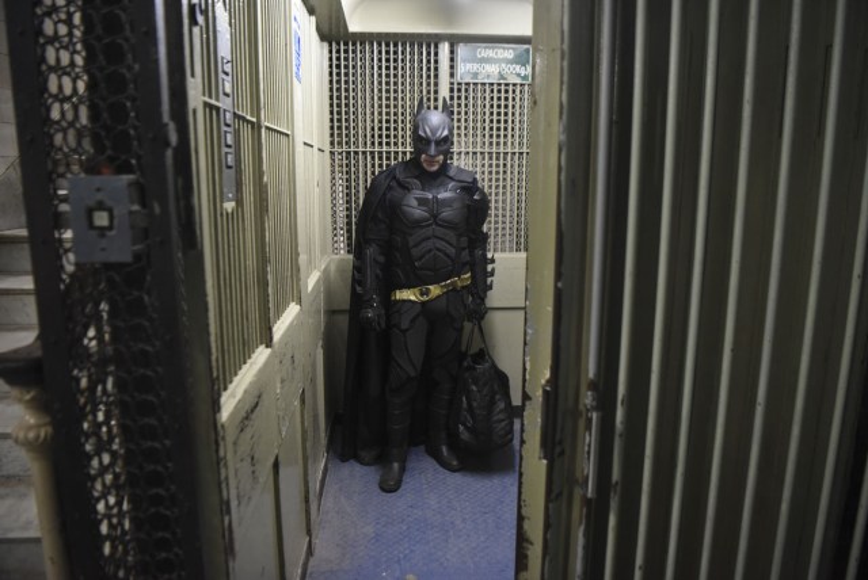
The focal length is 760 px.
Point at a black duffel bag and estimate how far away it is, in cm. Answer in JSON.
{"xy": [482, 401], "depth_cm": 354.7}
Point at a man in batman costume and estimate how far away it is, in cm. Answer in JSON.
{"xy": [412, 300], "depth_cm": 352.5}
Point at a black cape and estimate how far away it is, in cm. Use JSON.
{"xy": [373, 348], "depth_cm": 364.8}
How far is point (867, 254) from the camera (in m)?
1.670
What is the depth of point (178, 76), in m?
1.652
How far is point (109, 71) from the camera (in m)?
1.612
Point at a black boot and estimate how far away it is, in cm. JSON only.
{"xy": [395, 446], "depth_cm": 358.4}
